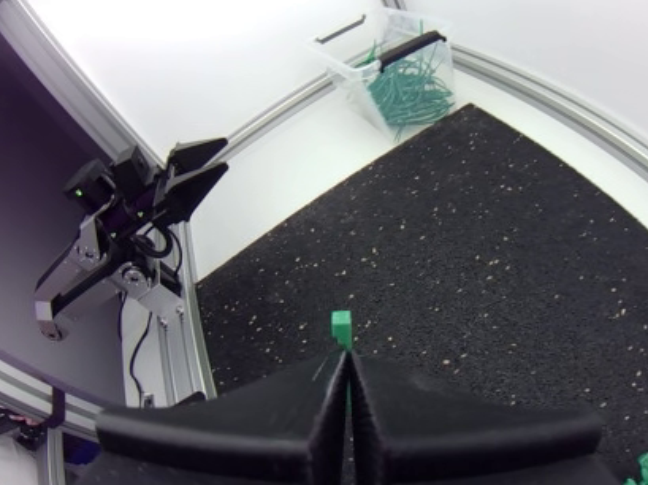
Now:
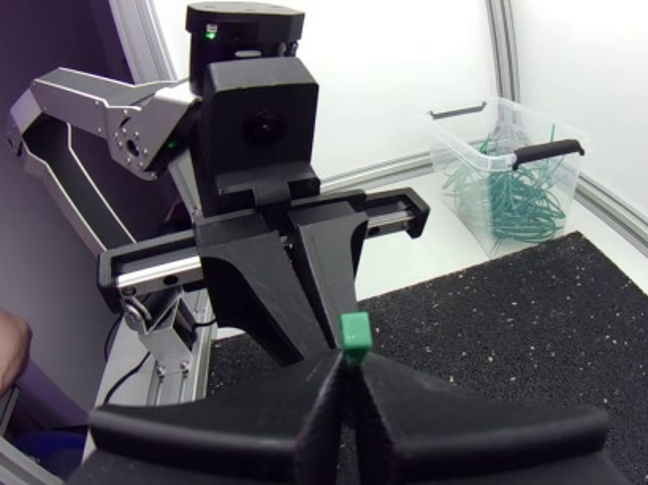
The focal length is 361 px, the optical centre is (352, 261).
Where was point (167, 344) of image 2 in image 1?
[161, 299]
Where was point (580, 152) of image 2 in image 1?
[442, 39]
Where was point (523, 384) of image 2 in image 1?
[431, 239]
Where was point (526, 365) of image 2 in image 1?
[432, 224]
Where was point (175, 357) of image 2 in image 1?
[170, 306]
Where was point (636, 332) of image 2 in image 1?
[529, 176]
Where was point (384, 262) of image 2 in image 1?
[309, 172]
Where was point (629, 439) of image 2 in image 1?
[533, 267]
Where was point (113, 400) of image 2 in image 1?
[134, 369]
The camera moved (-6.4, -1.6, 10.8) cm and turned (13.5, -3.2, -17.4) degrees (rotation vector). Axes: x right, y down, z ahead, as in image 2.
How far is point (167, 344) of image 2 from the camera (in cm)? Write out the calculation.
In image 1: (161, 299)
Lens distortion: too large to triangulate
Depth by eye ~ 41.3 cm
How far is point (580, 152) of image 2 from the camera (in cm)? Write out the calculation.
In image 1: (442, 39)
Lens distortion: too large to triangulate
Depth by eye ~ 38.8 cm
